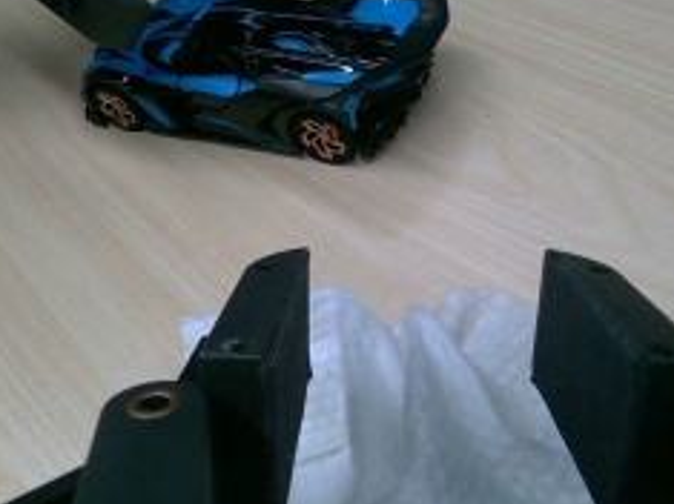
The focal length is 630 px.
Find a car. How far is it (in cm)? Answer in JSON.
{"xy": [276, 73], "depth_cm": 20.7}
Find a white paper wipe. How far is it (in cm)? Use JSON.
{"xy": [443, 502], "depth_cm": 13.5}
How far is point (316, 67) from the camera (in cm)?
20.4
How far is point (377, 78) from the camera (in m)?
0.197
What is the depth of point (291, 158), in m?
0.219
